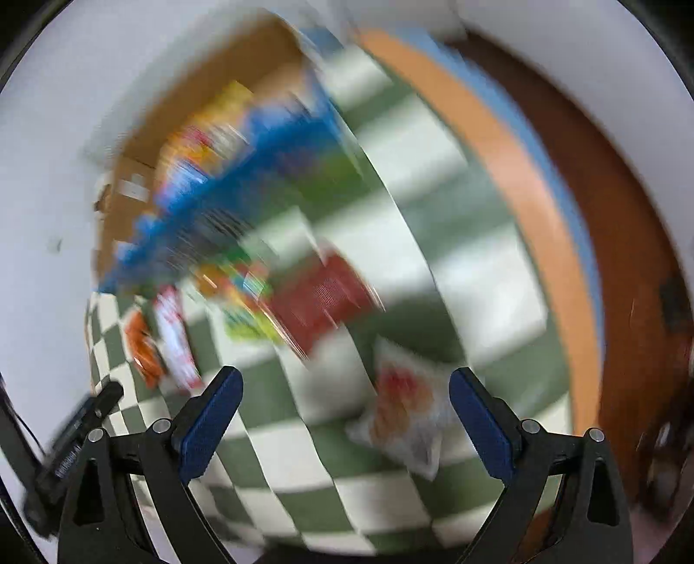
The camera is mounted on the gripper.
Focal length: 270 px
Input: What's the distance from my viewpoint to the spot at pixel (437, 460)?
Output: Looks like 181 mm.
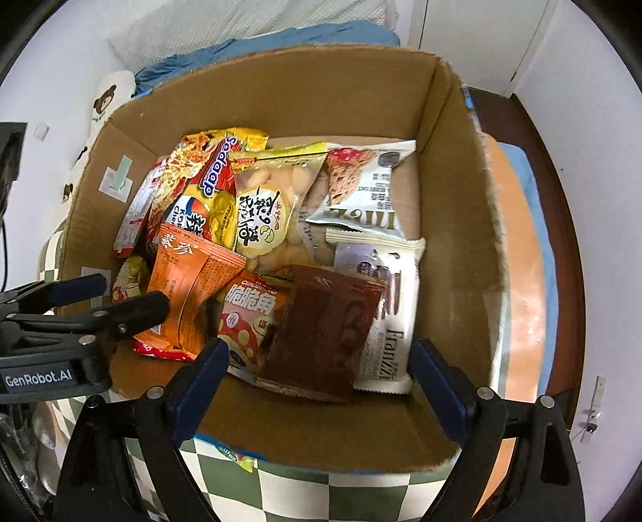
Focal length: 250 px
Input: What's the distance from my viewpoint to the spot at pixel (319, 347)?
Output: Looks like 146 mm.
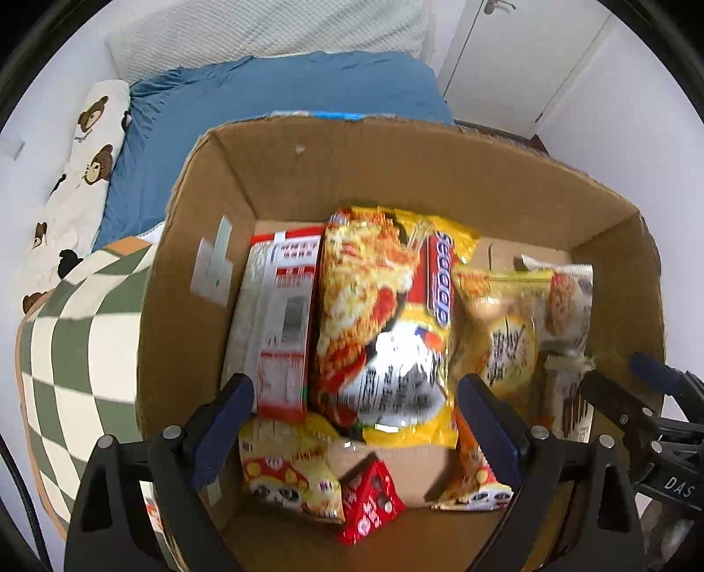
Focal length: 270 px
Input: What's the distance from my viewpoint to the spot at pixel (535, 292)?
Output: Looks like 164 mm.
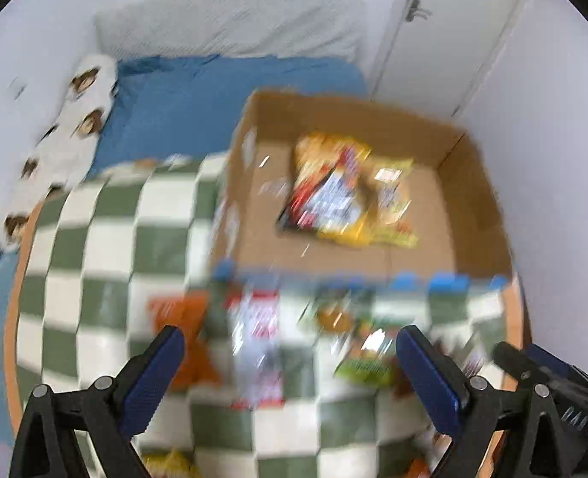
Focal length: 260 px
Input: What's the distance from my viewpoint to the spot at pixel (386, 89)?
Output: Looks like 1558 mm.
